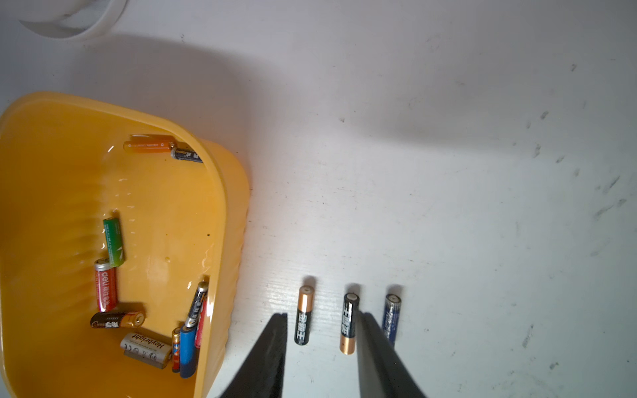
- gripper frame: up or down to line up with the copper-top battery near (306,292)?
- down
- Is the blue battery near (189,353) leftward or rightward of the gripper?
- left
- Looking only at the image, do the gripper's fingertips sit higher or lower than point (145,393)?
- higher
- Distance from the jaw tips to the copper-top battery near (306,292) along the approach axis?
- roughly 7.7 centimeters
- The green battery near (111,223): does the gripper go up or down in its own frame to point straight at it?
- down
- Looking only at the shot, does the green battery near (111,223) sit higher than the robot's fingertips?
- yes
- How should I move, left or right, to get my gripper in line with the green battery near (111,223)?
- left
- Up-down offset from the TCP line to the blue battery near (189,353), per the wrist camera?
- 12.9 centimeters down
